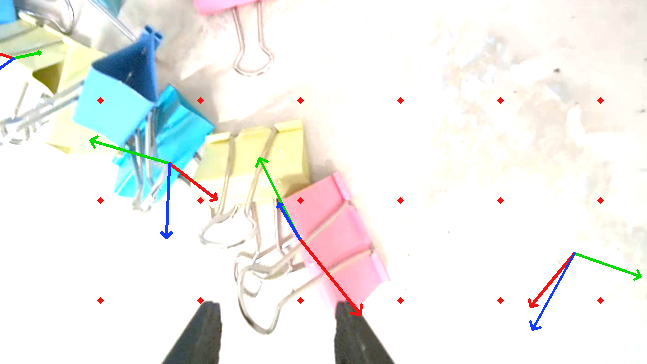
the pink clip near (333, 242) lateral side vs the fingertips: right
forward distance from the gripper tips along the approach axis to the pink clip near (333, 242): 1.7 in
